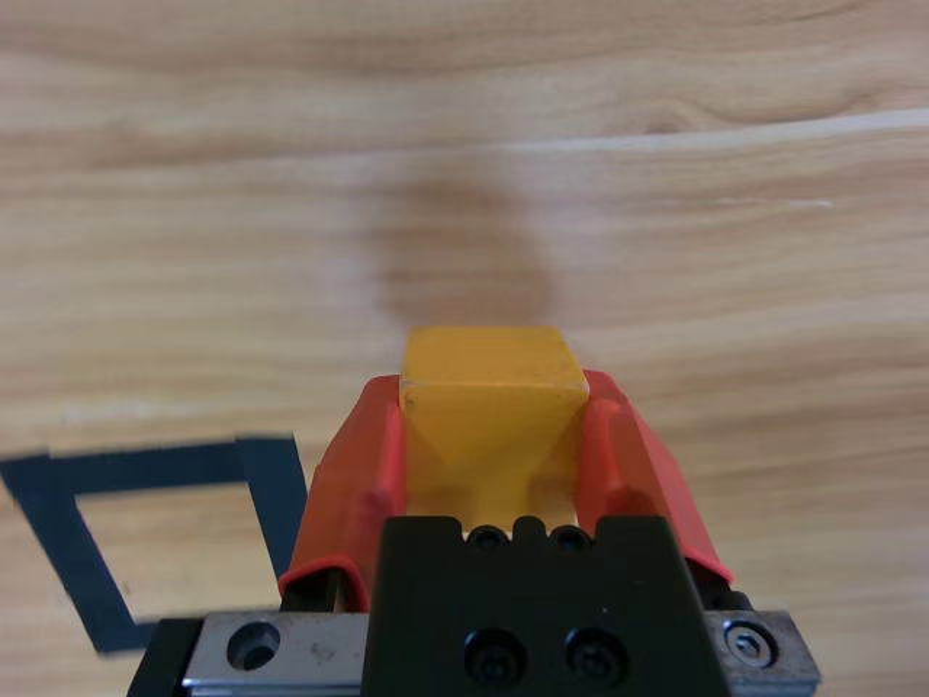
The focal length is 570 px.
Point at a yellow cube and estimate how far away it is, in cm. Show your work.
Position in the image: (491, 395)
Edges: (405, 428), (579, 428)
Apparent size = 579 − 405 = 174 px
Actual size ≈ 3.9 cm
Distance from the camera = focal length × actual size ÷ apparent size = 570 × 3.9 ÷ 174 = 12.8 cm
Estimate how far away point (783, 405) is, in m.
0.20
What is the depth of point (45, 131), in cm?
14.6
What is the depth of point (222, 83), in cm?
14.2
